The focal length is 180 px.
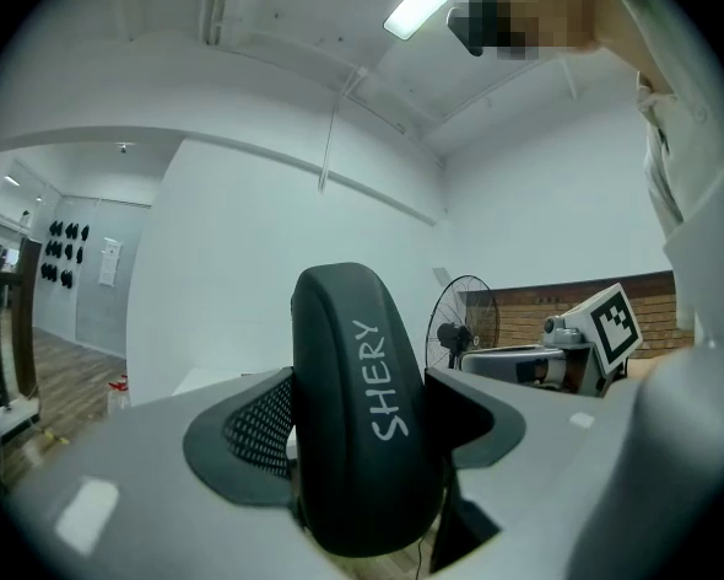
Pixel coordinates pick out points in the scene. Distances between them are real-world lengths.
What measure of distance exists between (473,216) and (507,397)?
202.2 centimetres

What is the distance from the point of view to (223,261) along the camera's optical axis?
0.849 metres

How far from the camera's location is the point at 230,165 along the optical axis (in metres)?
0.847

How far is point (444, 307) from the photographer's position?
64.78 inches

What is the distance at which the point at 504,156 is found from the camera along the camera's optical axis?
1.313 metres

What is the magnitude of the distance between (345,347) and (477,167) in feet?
7.646

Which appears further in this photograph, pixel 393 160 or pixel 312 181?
pixel 393 160

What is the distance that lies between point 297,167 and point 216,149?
0.550m

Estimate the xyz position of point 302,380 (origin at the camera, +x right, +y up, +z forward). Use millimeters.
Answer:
(-34, -52, 98)

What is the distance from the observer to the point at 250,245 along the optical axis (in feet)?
3.052

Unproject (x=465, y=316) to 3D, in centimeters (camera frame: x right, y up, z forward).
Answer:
(102.2, -26.3, 169.2)

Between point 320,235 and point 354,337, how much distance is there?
1.164 m

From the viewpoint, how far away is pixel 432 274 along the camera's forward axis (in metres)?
1.760

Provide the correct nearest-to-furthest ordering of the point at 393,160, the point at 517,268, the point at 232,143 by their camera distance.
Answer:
1. the point at 232,143
2. the point at 517,268
3. the point at 393,160

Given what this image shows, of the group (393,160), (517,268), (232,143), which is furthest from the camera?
(393,160)

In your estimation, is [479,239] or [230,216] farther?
[479,239]

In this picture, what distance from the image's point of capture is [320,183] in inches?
45.84

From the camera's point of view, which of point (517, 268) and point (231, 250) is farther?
point (517, 268)

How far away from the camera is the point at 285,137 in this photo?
98.3 cm

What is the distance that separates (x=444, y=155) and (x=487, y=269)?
1529mm

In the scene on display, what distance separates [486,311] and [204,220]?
2232 millimetres

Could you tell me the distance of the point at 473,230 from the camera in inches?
63.43

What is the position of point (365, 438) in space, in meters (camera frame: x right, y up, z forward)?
(0.002, -0.070, 0.074)
